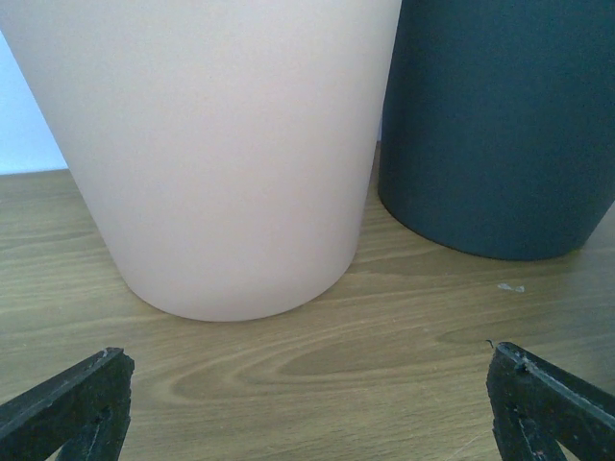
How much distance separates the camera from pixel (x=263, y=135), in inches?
6 in.
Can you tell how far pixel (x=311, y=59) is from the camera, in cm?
15 cm.
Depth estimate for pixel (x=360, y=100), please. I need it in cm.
18 cm.
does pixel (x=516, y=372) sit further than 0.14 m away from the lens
Nope.
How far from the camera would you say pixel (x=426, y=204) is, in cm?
29 cm.
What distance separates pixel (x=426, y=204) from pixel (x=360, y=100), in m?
0.13 m.
